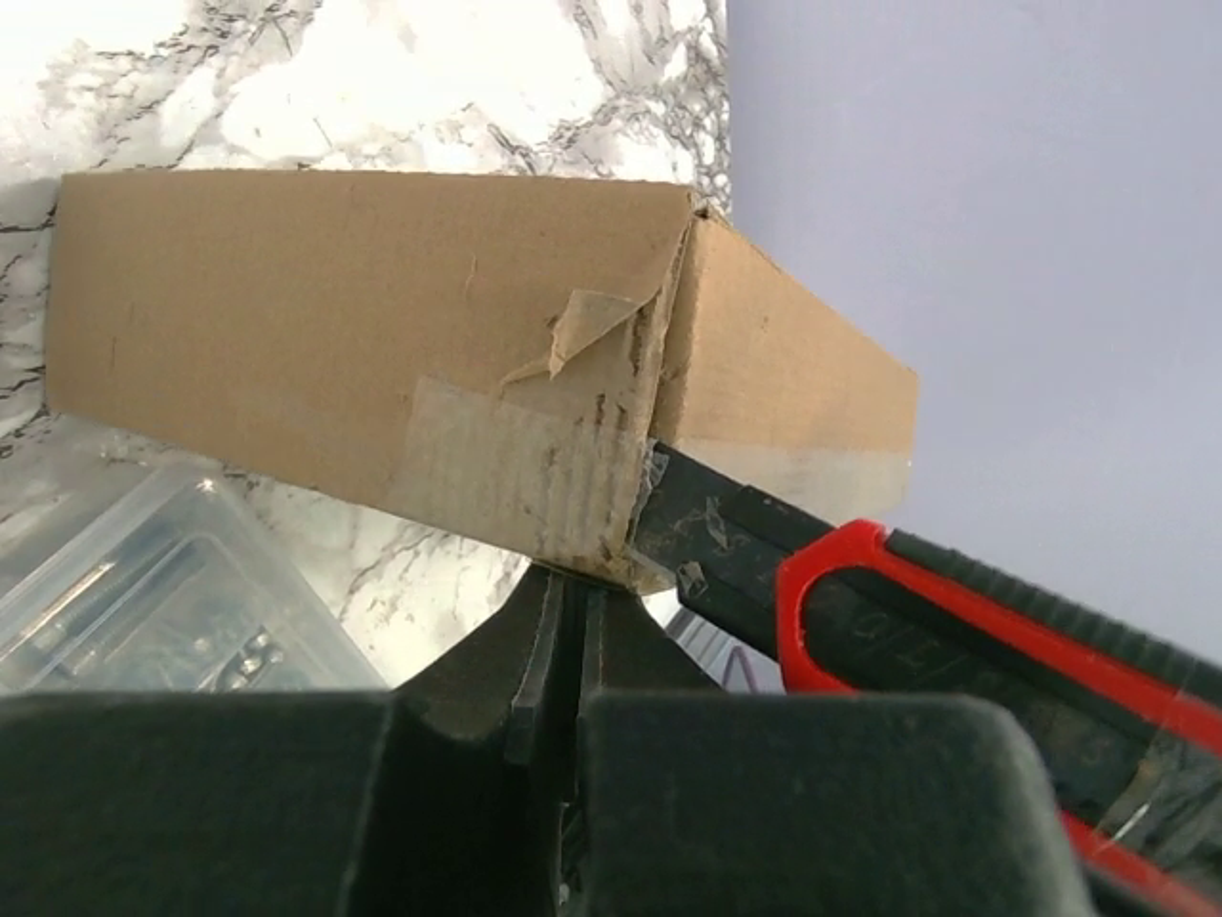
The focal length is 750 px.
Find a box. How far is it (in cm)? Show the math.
Location: (461, 354)
Edges: (472, 538), (492, 176)
Apparent size = √((492 - 472)² + (538 - 176)²) = 363 px
Actual size ≈ 6.2 cm
Depth = focal length × actual size / apparent size = 750 × 6.2 / 363 = 12.8 cm
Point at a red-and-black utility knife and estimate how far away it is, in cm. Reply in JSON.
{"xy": [860, 606], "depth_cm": 10.0}
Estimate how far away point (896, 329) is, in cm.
60.4
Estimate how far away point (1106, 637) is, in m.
0.089
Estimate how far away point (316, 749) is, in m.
0.032
